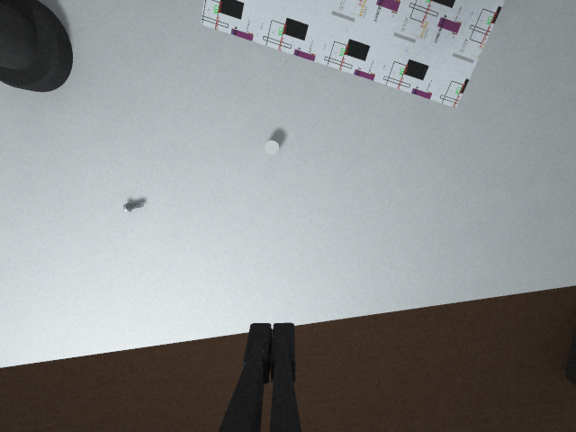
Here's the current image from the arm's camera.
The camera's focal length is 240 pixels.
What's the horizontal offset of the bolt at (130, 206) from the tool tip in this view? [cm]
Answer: left 19
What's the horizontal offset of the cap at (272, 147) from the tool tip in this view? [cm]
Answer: left 1
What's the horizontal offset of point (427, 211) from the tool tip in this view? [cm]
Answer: right 19
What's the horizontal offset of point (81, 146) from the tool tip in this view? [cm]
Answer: left 24
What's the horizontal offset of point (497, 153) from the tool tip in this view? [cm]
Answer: right 26
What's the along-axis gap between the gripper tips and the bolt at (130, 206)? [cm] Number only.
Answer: 19
